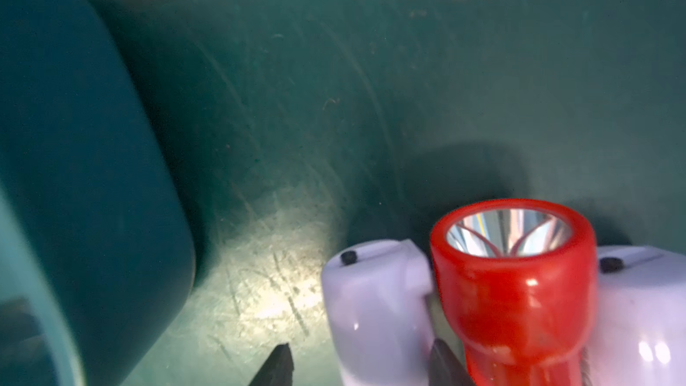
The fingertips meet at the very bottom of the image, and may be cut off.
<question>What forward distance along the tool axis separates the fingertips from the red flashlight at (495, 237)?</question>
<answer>0.9 in</answer>
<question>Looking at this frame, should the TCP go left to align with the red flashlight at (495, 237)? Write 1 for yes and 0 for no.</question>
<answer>0</answer>
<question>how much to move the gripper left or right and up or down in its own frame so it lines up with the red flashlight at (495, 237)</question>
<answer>1.9 in right; 1.3 in up</answer>
